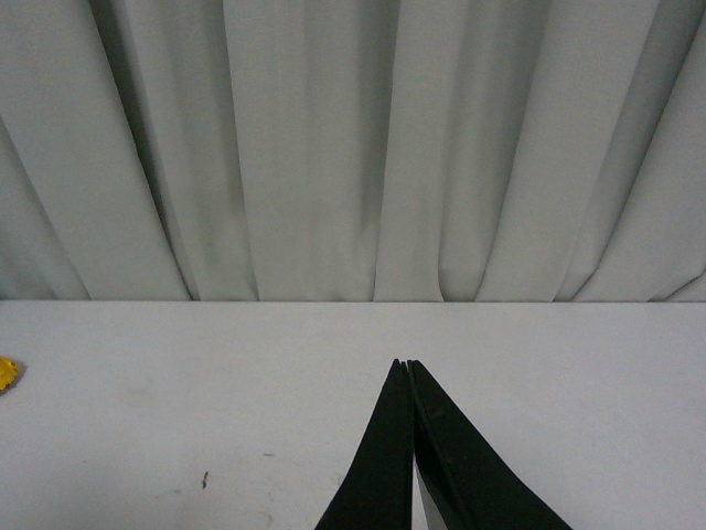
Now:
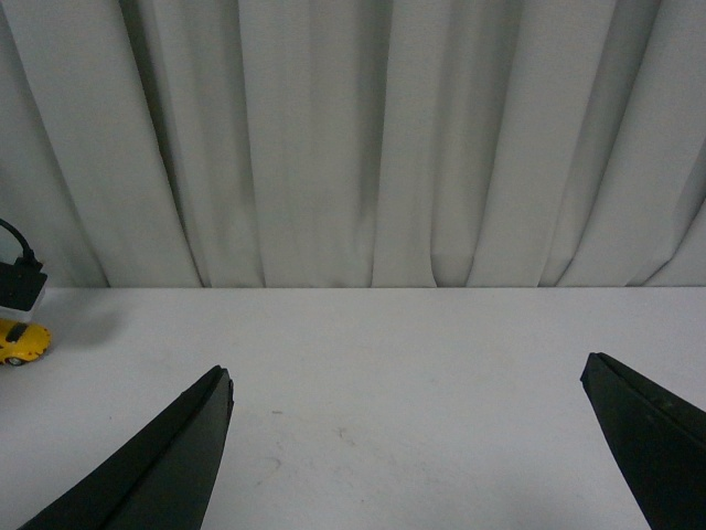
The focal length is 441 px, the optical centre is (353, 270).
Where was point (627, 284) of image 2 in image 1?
[650, 299]
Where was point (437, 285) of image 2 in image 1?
[444, 299]
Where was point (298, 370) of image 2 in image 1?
[293, 401]
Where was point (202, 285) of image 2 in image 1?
[190, 298]
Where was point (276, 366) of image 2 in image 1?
[268, 396]
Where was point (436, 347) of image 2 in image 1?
[444, 373]
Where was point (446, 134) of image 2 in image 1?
[459, 139]
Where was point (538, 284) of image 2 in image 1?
[554, 299]
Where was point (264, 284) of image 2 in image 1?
[257, 297]
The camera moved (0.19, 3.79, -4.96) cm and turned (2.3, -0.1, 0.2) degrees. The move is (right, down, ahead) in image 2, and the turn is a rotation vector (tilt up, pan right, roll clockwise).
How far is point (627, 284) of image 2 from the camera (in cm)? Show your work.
In image 1: (650, 299)
Lens distortion: small
Corrected for the turn = (650, 299) rotated by (-2.3, 0.1, -0.2) degrees = (652, 316)
Parallax in y = 316 - 284 = 32 px
Pixels from centre = 316 - 270 = 46 px
Depth = (focal length * move down - pixels from centre * move ahead) / parallax = (441 * 3.79 - 46 * (-4.96)) / 32 = (1671.39 - (-228.16)) / 32 = 1899.55 / 32 = 59.4 cm
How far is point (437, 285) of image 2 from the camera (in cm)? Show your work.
In image 1: (444, 299)
Lens distortion: small
Corrected for the turn = (444, 299) rotated by (-2.3, 0.1, -0.2) degrees = (445, 317)
Parallax in y = 317 - 285 = 32 px
Pixels from centre = 317 - 270 = 47 px
Depth = (focal length * move down - pixels from centre * move ahead) / parallax = (441 * 3.79 - 47 * (-4.96)) / 32 = (1671.39 - (-233.12)) / 32 = 1904.51 / 32 = 59.5 cm
